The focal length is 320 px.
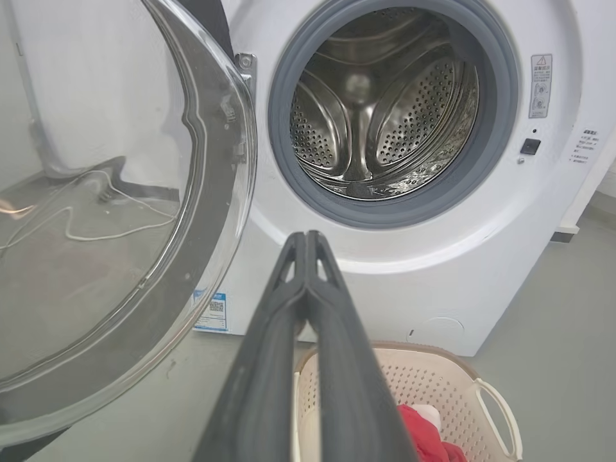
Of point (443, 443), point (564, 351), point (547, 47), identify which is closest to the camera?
point (547, 47)

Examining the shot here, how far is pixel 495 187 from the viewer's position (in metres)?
0.48

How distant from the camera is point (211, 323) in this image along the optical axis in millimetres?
639

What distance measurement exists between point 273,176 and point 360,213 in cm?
15.4

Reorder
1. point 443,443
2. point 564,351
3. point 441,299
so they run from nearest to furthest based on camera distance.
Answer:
point 443,443
point 441,299
point 564,351

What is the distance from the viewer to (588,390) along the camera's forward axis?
66.2 cm

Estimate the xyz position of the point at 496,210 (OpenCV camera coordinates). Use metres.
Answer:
(0.303, -0.032, 0.497)

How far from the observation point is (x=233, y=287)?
58.5cm

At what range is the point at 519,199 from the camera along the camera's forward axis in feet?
1.57

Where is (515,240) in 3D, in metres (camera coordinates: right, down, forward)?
(0.341, 0.016, 0.508)

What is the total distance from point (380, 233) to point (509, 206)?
0.681ft

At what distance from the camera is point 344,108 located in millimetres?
784

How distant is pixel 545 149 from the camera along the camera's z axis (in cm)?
43.8

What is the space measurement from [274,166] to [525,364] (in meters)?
0.72

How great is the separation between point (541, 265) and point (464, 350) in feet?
1.95

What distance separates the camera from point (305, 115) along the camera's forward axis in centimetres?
76.5

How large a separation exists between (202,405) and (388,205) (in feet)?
1.57

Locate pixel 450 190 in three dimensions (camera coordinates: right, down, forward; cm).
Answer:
(22.3, -6.4, 48.6)

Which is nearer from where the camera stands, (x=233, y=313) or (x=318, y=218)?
(x=318, y=218)

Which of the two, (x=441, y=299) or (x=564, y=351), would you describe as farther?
(x=564, y=351)

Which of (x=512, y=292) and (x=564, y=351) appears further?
(x=564, y=351)

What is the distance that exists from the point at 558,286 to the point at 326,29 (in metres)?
1.05

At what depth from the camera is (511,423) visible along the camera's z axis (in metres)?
0.42
